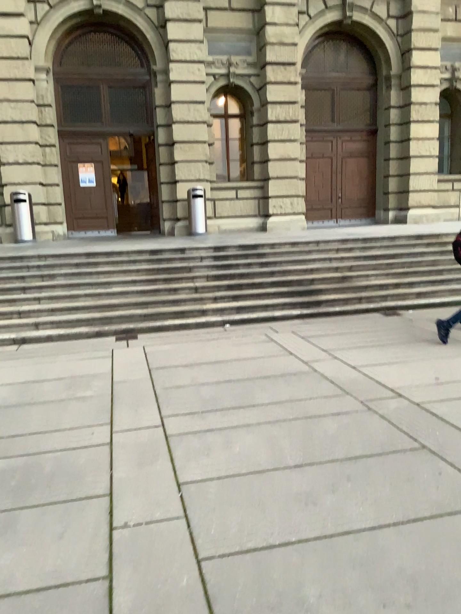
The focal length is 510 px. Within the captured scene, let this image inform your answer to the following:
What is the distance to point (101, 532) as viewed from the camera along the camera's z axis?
8.51 feet

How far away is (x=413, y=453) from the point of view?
10.9ft

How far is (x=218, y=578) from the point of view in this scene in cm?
223

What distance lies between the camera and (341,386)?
4.64 m

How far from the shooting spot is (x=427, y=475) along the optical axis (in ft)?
9.97

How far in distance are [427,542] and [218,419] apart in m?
1.88

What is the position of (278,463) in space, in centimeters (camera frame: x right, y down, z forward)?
(31, 104, 326)

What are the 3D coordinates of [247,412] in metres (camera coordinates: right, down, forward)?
(0.14, 0.91, 4.11)

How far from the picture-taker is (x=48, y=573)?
2309 millimetres

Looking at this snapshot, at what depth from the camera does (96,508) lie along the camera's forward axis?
2.81 metres

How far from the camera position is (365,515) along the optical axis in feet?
8.69

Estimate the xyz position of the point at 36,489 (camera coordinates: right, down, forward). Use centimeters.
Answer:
(-116, 114, 306)

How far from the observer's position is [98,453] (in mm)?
3492

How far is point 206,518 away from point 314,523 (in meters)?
0.56

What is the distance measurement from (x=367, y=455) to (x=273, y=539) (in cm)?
107
